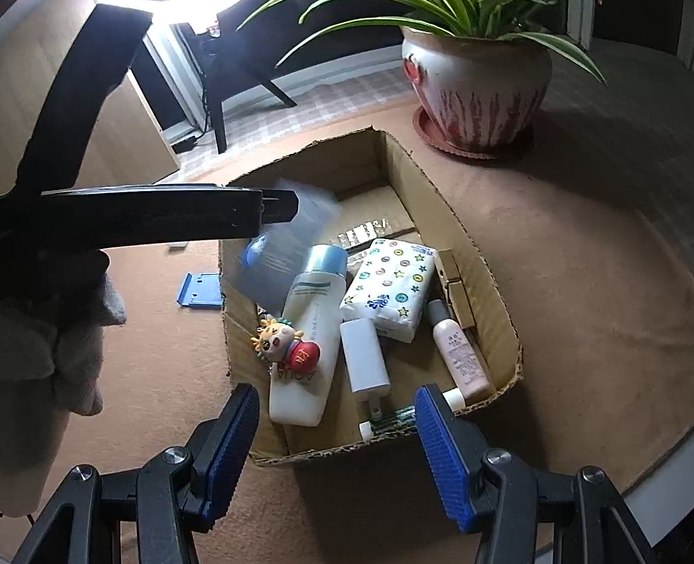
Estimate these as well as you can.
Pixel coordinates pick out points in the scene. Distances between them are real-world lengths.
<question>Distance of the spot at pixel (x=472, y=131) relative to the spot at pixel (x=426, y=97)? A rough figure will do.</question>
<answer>approximately 0.06 m</answer>
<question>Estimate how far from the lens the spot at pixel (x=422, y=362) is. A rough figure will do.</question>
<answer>approximately 0.23 m</answer>
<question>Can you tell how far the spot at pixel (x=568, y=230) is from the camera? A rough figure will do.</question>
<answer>approximately 0.27 m</answer>
